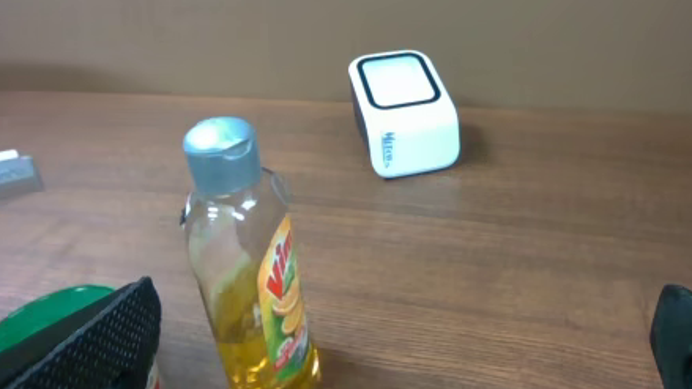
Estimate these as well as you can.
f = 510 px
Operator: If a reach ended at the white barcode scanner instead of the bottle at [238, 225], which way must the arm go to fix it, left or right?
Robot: left
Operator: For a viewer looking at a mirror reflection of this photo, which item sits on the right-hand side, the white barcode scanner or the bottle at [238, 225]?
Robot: the bottle
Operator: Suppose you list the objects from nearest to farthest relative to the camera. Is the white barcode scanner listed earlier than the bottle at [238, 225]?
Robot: no
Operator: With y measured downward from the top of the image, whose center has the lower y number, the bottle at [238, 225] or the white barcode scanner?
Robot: the white barcode scanner
